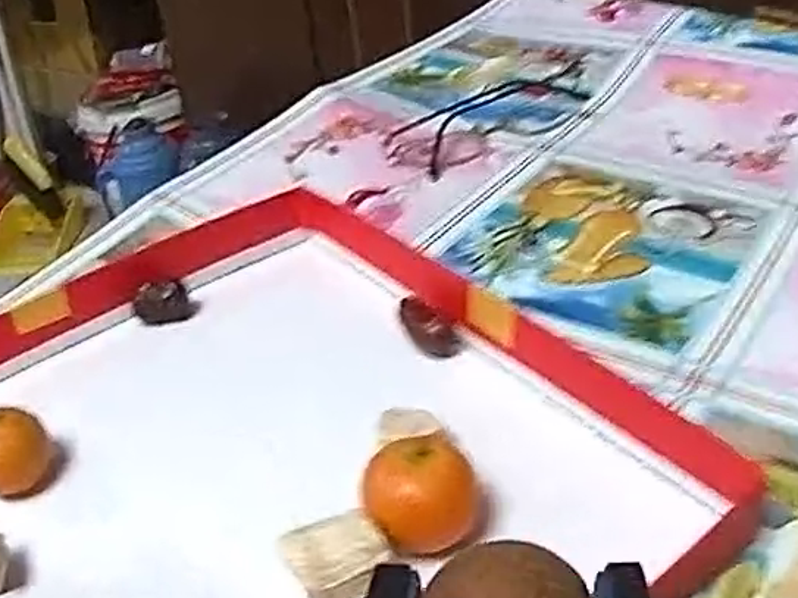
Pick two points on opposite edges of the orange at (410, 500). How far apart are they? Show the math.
Real size ≈ 3.1 cm
Opposite edges: (373, 521), (470, 467)
Size in the image = √((470 − 373)² + (521 − 467)²) = 111 px
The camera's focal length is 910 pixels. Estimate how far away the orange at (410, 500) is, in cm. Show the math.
Depth = focal length × real size / size in the image = 910 × 3.1 / 111 = 25.4 cm
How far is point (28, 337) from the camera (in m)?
0.339
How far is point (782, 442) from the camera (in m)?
0.295
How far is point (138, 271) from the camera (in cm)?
36.3
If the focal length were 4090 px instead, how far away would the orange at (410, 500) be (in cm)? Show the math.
Depth = focal length × real size / size in the image = 4090 × 3.1 / 111 = 114.2 cm
